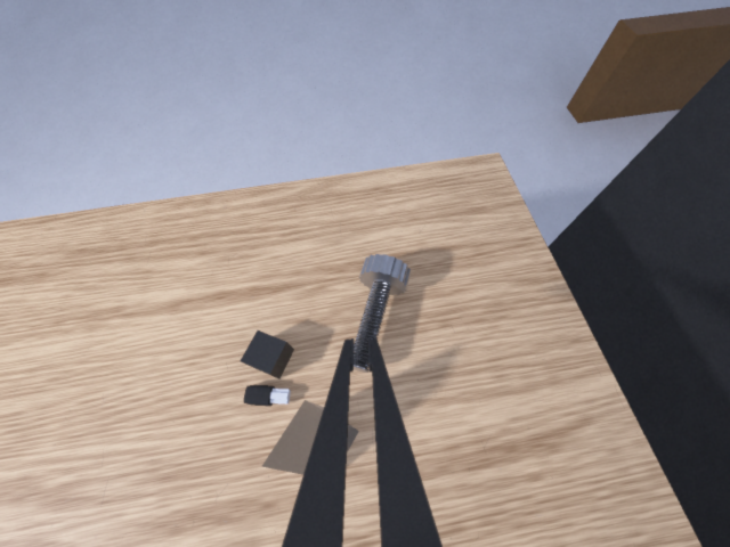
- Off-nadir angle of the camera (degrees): 27
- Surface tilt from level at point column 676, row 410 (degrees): 90
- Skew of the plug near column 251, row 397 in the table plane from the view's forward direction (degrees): 84
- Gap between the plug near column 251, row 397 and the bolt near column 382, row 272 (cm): 6
